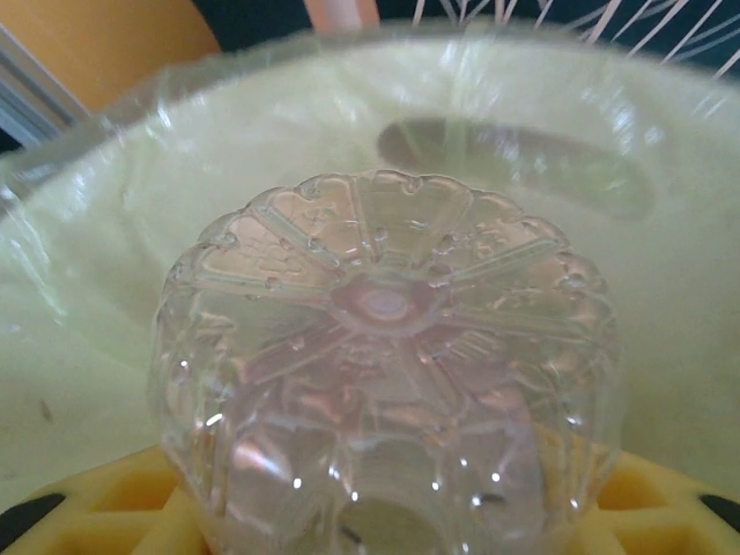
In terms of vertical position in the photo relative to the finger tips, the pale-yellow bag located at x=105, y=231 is further up.
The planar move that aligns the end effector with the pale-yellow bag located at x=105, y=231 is 9 centimetres to the left and 2 centimetres up.
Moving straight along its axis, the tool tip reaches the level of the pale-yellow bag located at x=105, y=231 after 7 centimetres.
